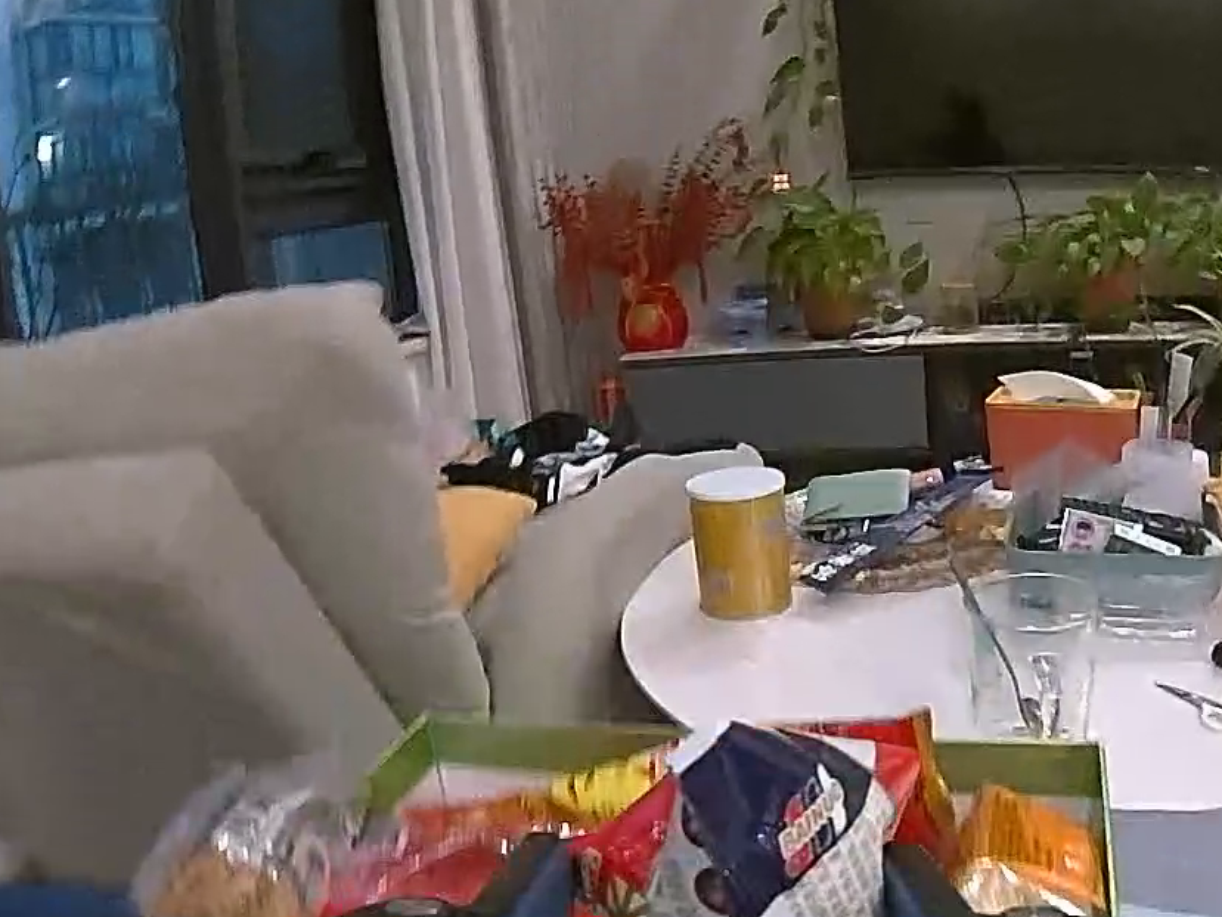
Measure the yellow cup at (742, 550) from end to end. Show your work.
Real size ~ 13.1 cm
Opposite edges: (733, 467), (750, 618)
Apparent size = sqrt((750 - 733)**2 + (618 - 467)**2) = 152 px
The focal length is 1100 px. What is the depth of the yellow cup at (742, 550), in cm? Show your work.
Depth = focal length * real size / apparent size = 1100 * 13.1 / 152 = 94.8 cm
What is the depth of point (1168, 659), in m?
0.779
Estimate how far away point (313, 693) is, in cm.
61.1
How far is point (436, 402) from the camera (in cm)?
226.4
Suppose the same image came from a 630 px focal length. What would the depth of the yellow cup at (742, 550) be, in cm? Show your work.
Depth = focal length * real size / apparent size = 630 * 13.1 / 152 = 54.3 cm
